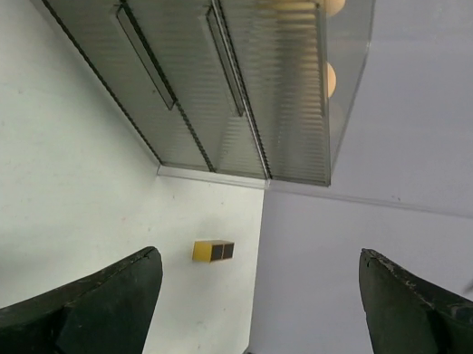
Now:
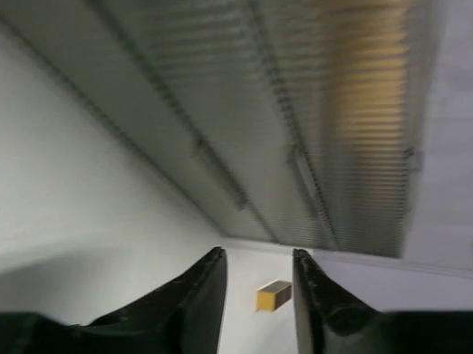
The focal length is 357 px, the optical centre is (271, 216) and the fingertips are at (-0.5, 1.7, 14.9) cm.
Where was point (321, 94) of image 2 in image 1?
out of view
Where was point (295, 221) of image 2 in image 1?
[224, 134]
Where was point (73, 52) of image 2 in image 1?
out of view
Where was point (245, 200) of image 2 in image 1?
[172, 100]
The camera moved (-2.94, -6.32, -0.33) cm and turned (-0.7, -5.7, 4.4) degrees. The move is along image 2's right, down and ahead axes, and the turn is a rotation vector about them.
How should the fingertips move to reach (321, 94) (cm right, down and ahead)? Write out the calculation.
Same point in image 1: out of view, so can't triangulate
Depth ~ 13.3 cm
Right of the camera = (x - centre x) * depth / focal length = (321 - 271) * 13.3 / 357 = 1.9 cm
Down from the camera = (y - centre y) * depth / focal length = (94 - 216) * 13.3 / 357 = -4.5 cm
From the fingertips = (right, down, depth) - fingertips = (1.9, -4.5, 13.3) - (-0.5, 1.7, 14.9) = (2.4, -6.2, -1.6) cm
Is that point where the fingertips would close? no
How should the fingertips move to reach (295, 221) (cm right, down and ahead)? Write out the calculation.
Same point in image 1: (224, 134)
Lens distortion: small
With the camera's turn undone = (224, 134) rotated by (0.7, 5.7, -4.4) degrees = (253, 133)
Disparity in y = 133 - 221 = -88 px
Pixels from centre = 133 - 216 = -83 px
Depth = (focal length * move down - pixels from centre * move ahead) / disparity = (357 * (-6.32) - (-83) * (-0.33)) / (-88) = (-2256.24 - 27.39) / (-88) = -2283.63 / (-88) = 26.0 cm
Right of the camera = (x - centre x) * depth / focal length = (295 - 271) * 26.0 / 357 = 1.7 cm
Down from the camera = (y - centre y) * depth / focal length = (221 - 216) * 26.0 / 357 = 0.4 cm
From the fingertips = (right, down, depth) - fingertips = (1.7, 0.4, 26.0) - (-0.5, 1.7, 14.9) = (2.2, -1.3, 11.1) cm
Is that point where the fingertips would close? no
